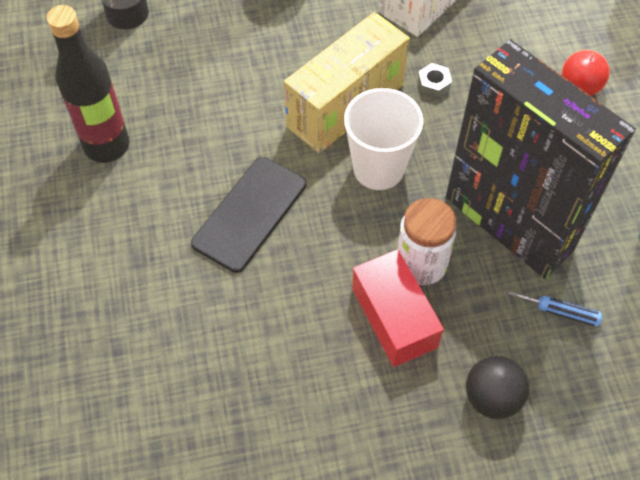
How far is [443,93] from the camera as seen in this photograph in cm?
119.1

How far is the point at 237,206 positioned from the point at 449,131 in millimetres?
293

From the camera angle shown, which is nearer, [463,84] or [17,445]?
[17,445]

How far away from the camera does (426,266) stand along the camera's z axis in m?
1.010

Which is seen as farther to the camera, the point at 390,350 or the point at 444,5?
the point at 444,5

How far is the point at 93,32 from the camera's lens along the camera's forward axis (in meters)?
1.250

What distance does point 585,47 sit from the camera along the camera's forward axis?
1236 mm

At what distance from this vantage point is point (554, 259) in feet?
3.336

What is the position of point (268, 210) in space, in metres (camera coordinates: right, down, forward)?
(-0.063, -0.036, 1.098)

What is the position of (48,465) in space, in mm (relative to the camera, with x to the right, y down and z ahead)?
(-287, 238, 953)

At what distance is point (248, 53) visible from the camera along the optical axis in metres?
1.231

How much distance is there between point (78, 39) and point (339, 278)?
39.6cm

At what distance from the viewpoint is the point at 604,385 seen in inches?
39.23

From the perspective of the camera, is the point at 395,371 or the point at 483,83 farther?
the point at 395,371

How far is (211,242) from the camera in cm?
107.7

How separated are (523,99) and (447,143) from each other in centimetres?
27.6

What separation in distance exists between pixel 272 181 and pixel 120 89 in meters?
0.256
